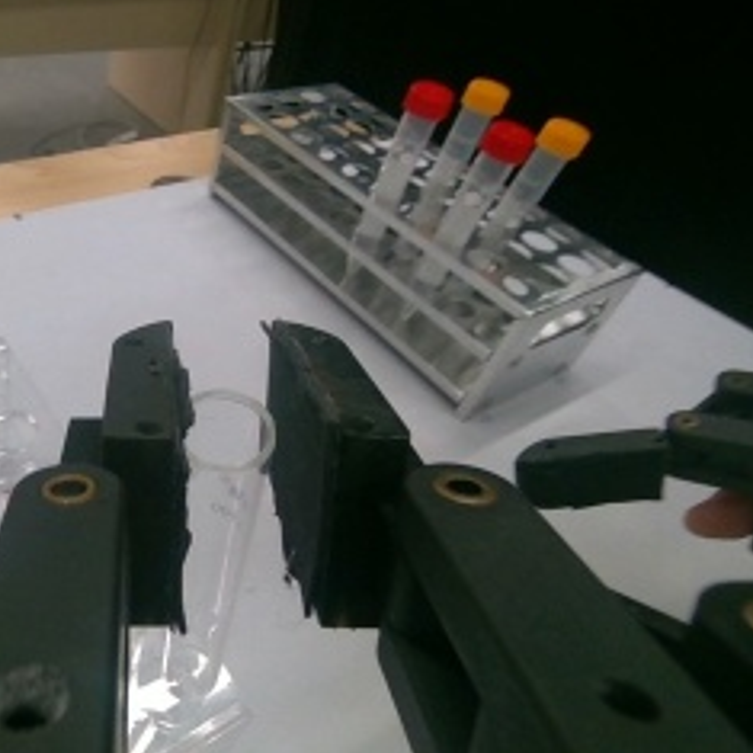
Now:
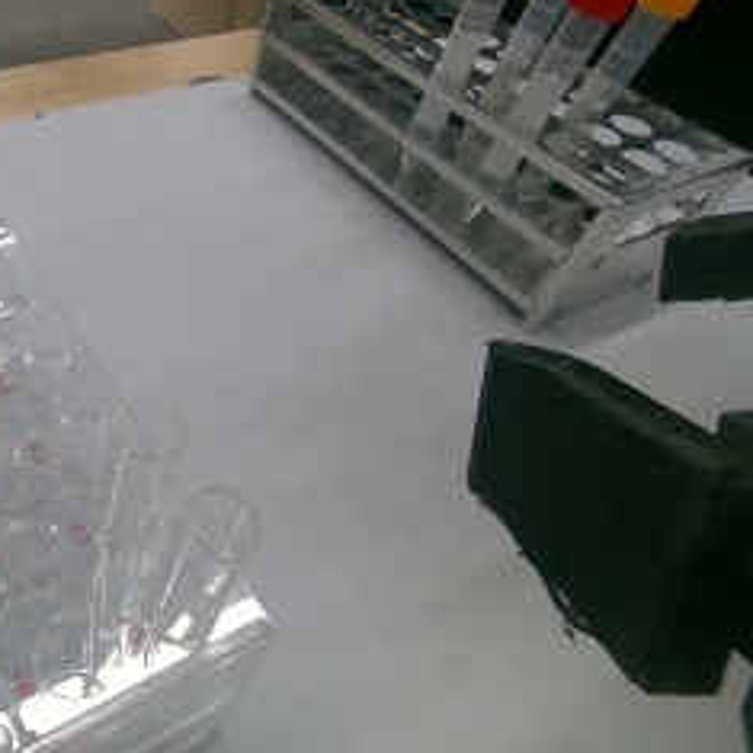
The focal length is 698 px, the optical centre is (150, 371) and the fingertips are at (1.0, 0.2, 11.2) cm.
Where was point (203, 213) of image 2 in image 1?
[170, 311]
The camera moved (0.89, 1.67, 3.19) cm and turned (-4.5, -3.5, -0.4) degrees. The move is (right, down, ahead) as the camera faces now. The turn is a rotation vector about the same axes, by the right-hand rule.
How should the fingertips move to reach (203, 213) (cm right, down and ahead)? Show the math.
Same point in image 1: (170, 311)
Lens distortion: small
With the camera's turn undone = (170, 311) rotated by (4.5, 3.5, 0.4) degrees = (214, 255)
Parallax in y = 255 - 213 = 42 px
Pixels from centre = 255 - 371 = -116 px
Depth = (focal length * move down - pixels from centre * move ahead) / parallax = (698 * 1.67 - (-116) * 3.19) / 42 = (1165.66 - (-370.04)) / 42 = 1535.7 / 42 = 36.6 cm
Right of the camera = (x - centre x) * depth / focal length = (203 - 150) * 36.6 / 698 = 2.8 cm
Down from the camera = (y - centre y) * depth / focal length = (213 - 371) * 36.6 / 698 = -8.3 cm
From the fingertips = (right, down, depth) - fingertips = (2.8, -8.3, 36.6) - (1.0, 0.2, 11.2) = (1.8, -8.5, 25.4) cm
Between the fingers? no
